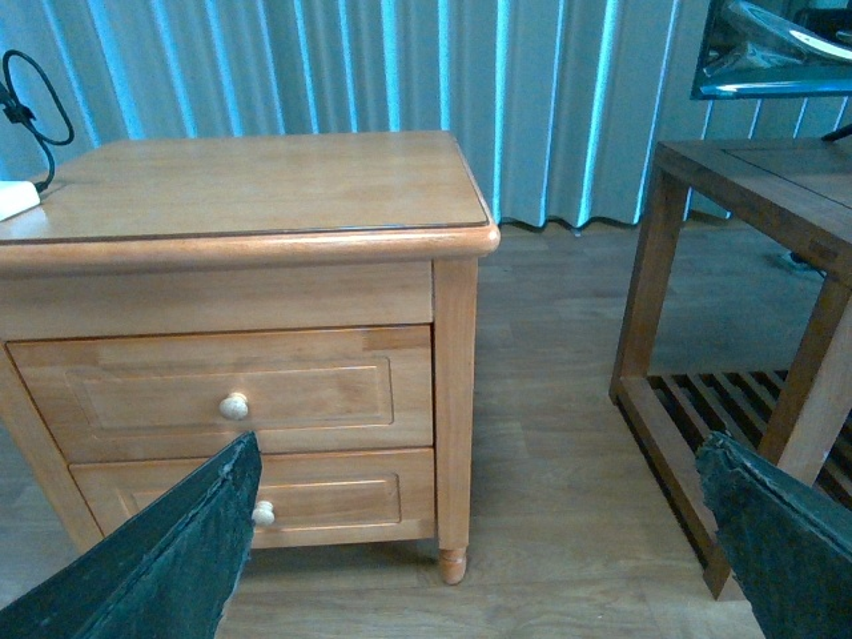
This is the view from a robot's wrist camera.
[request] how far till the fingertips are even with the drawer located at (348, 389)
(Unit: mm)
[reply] 327
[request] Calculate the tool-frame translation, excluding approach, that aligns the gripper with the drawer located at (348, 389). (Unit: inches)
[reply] left: 3.3, down: 9.1
